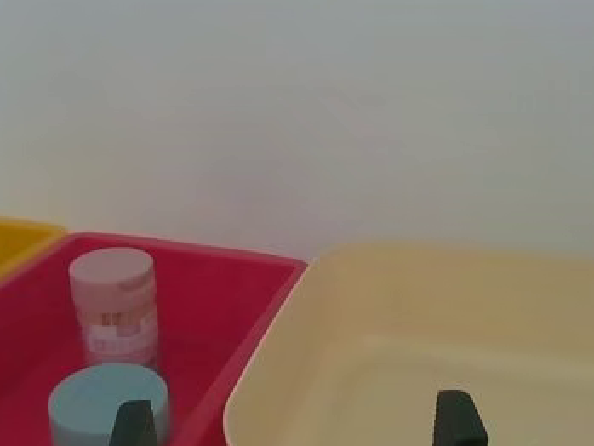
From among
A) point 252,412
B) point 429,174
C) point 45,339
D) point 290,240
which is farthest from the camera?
point 290,240

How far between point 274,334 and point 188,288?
127mm

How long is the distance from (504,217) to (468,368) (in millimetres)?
117

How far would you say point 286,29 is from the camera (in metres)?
0.489

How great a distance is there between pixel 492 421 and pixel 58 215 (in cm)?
40.6

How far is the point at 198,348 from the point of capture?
1.487 ft

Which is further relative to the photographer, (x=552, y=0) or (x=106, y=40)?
(x=106, y=40)

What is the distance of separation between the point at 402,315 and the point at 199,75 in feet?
0.777

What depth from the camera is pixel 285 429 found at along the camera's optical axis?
1.229 feet

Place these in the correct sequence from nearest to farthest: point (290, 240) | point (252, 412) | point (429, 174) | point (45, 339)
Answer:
1. point (252, 412)
2. point (45, 339)
3. point (429, 174)
4. point (290, 240)

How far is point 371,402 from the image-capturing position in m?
0.411

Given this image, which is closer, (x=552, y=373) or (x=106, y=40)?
(x=552, y=373)

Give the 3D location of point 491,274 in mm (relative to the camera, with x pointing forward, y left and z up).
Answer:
(449, -129, -35)

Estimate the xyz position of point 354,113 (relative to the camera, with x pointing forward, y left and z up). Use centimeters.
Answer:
(49.8, -4.2, 7.9)

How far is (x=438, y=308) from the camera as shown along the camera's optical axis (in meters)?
0.461

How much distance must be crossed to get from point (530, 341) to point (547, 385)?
0.032m

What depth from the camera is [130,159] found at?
55.8 centimetres

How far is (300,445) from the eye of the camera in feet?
1.226

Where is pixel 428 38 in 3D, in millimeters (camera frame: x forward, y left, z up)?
(465, -88, 124)

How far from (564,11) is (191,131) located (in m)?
0.278

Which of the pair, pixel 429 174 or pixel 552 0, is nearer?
pixel 552 0

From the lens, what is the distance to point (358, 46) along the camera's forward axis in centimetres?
48.0

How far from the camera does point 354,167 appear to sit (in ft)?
1.682
